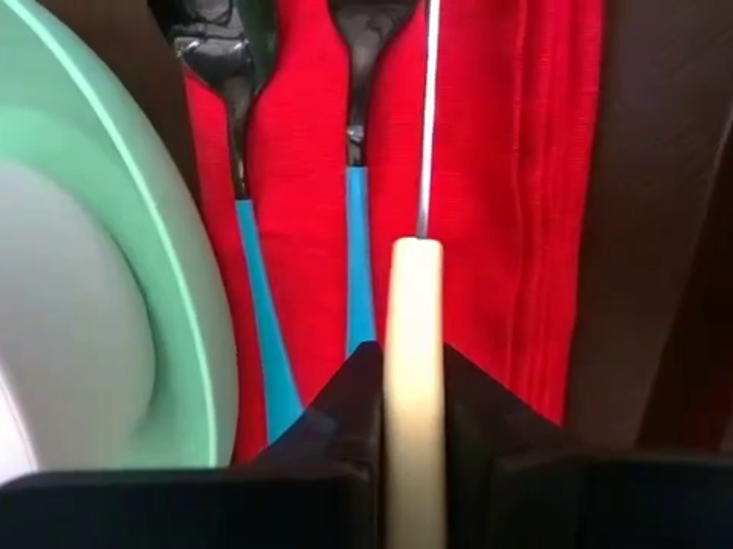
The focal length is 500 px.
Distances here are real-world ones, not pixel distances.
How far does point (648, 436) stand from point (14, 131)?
0.255m

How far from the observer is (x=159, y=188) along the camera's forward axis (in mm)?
130

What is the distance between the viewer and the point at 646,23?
0.096m

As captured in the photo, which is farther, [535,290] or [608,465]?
[535,290]

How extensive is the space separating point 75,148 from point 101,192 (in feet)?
0.068

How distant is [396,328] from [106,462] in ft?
0.444

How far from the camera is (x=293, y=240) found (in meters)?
0.150

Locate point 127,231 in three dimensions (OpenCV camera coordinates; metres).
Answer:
(-0.091, -0.016, 0.185)

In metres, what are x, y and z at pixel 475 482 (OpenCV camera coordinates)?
(0.014, 0.027, 0.065)

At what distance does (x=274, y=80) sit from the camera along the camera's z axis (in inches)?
5.37

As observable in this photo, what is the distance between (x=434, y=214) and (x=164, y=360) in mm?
132

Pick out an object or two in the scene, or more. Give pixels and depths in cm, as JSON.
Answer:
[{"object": "cream-handled knife", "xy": [414, 351], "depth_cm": 8.5}]

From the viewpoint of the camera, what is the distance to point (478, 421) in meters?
0.068

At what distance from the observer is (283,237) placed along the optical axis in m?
0.152

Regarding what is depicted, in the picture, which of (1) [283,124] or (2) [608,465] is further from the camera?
(1) [283,124]

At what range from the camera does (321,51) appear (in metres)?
0.127

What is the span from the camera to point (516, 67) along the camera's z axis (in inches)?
4.14

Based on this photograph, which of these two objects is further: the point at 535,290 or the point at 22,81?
the point at 22,81
